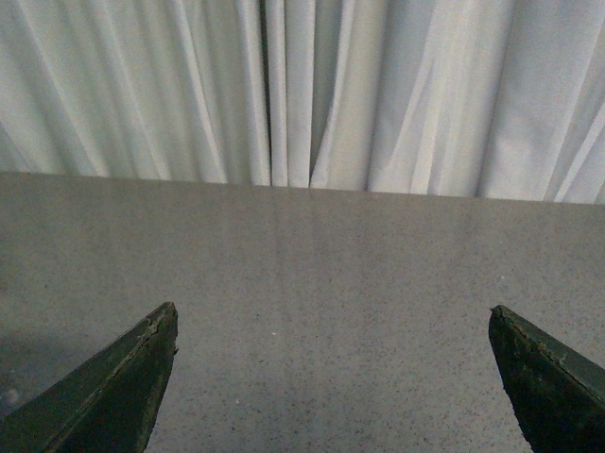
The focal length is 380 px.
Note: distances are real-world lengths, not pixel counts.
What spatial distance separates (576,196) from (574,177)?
1.42 inches

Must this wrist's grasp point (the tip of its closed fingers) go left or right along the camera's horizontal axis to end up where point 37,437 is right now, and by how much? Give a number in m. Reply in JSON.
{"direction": "left", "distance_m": 0.049}

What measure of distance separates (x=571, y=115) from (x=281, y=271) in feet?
1.416

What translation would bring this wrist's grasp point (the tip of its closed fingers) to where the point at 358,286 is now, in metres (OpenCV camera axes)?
(0.057, 0.042, 0.338)

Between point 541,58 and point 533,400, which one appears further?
point 541,58

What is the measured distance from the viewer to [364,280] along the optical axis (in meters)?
0.446

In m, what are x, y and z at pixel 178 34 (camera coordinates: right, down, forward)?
(-0.189, -0.299, 0.567)

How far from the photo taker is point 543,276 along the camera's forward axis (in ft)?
1.447

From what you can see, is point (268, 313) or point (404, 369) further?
point (268, 313)

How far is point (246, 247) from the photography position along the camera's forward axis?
1.686 feet

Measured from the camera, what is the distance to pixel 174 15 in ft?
1.820

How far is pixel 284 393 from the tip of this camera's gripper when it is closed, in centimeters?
24.8

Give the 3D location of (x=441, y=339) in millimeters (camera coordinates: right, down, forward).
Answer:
(136, 106, 366)

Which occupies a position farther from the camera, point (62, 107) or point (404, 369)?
point (62, 107)

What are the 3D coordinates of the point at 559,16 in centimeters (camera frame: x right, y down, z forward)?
(30.3, -25.5, 44.2)

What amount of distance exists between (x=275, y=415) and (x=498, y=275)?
309 mm

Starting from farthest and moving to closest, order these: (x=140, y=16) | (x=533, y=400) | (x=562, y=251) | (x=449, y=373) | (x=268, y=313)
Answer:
(x=140, y=16)
(x=562, y=251)
(x=268, y=313)
(x=449, y=373)
(x=533, y=400)

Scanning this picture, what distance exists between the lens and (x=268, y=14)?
1.691 feet

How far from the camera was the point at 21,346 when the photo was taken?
37.4 cm

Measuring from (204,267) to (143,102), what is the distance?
1.171 ft

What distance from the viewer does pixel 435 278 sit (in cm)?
44.4

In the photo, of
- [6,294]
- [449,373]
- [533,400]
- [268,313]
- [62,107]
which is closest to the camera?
[533,400]

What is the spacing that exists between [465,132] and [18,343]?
24.94 inches

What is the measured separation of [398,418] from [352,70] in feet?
1.493

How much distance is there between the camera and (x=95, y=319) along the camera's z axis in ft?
1.330

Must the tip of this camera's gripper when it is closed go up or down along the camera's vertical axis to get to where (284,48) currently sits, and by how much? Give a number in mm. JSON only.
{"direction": "up", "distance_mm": 283}

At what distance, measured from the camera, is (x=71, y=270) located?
482mm
